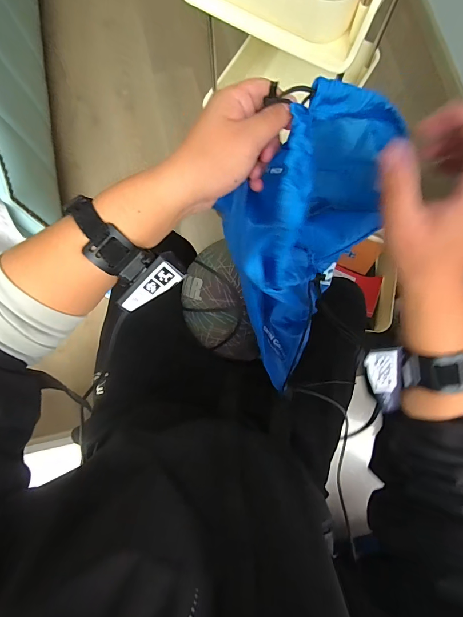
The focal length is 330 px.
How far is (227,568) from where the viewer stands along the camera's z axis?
25.1 cm

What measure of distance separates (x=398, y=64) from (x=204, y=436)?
5.162ft

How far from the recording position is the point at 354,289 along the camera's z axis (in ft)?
2.037

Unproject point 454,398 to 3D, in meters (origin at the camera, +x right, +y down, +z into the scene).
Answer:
(0.191, 0.077, 0.281)

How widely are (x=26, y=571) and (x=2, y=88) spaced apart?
1.150m

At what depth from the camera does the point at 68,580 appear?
0.636ft

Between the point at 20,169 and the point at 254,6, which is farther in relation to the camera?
the point at 20,169

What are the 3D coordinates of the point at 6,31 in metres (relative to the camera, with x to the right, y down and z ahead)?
(-0.667, -0.824, 0.972)

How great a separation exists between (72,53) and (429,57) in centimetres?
142.0

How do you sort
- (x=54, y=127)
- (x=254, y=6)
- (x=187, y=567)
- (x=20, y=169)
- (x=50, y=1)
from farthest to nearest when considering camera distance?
(x=50, y=1) → (x=54, y=127) → (x=20, y=169) → (x=254, y=6) → (x=187, y=567)

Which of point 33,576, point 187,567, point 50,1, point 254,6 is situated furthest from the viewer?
point 50,1

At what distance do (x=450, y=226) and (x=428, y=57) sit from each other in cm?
149.9

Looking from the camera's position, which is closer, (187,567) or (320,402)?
(187,567)

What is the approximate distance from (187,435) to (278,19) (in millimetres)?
610

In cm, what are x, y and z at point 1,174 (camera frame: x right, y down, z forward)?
(-58.7, -34.2, 83.7)

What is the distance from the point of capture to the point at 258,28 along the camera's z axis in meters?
0.520

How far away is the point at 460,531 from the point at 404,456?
0.209 ft

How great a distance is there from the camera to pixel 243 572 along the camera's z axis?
0.820ft

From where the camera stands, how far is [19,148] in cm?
90.7

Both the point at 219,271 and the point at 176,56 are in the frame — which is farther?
the point at 176,56

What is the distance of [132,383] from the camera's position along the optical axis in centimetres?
52.6

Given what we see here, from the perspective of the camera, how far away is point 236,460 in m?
0.354

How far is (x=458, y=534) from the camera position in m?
0.263
